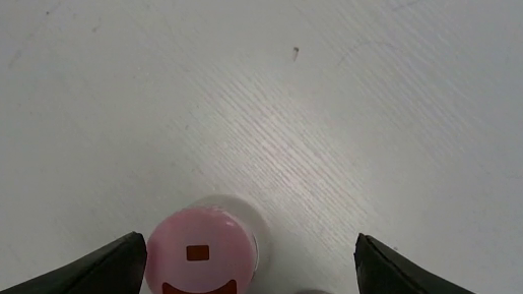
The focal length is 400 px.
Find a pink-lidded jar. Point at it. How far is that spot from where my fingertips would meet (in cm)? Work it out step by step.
Where the fingertips would meet: pixel (249, 243), depth ≈ 14.9 cm
Pink-lidded jar: pixel (208, 249), depth ≈ 16.7 cm
Forward = object depth − fingertip depth = 16.7 − 14.9 = 1.8 cm
Right of the fingertips ≈ -1.8 cm
Down from the fingertips ≈ 0.5 cm
Straight-line distance = √(forward² + right² + down²) = √(1.8² + (-1.8)² + 0.5²) = 2.6 cm
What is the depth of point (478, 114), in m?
0.278
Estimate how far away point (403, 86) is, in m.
0.278
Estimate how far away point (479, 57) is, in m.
0.279
